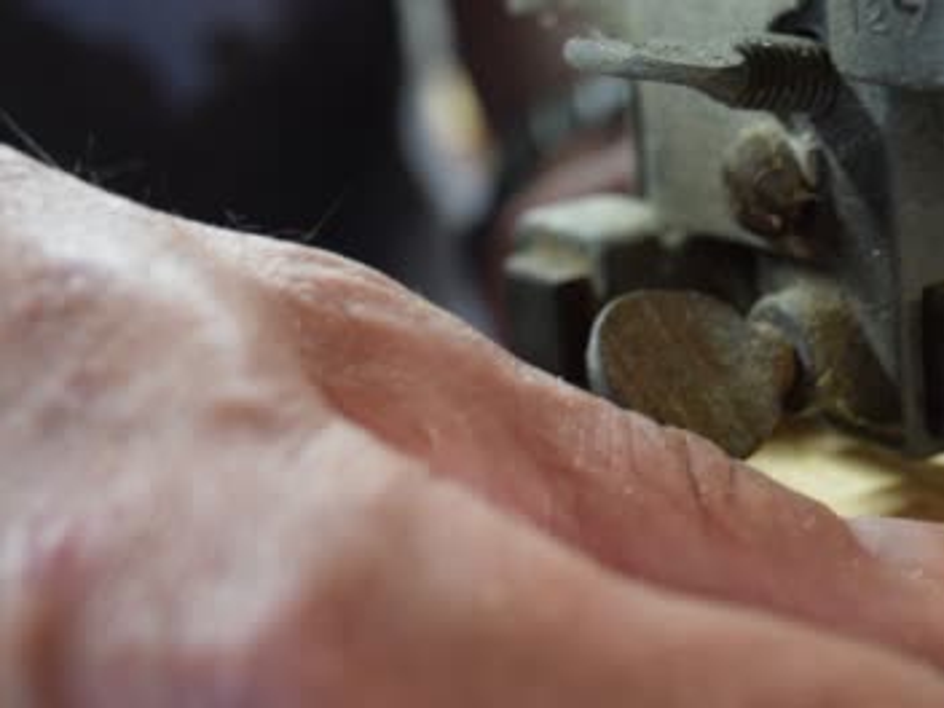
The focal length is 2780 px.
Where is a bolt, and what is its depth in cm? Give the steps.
Position in the image: (722, 68)
Opposite edges: (567, 52), (838, 81)
Apparent size = √((838 - 567)² + (81 - 52)²) = 273 px
Real size ≈ 2.9 cm
Depth = focal length × real size / apparent size = 2780 × 2.9 / 273 = 29.5 cm
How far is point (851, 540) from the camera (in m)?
0.276
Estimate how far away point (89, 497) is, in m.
0.240
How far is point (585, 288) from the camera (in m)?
0.346
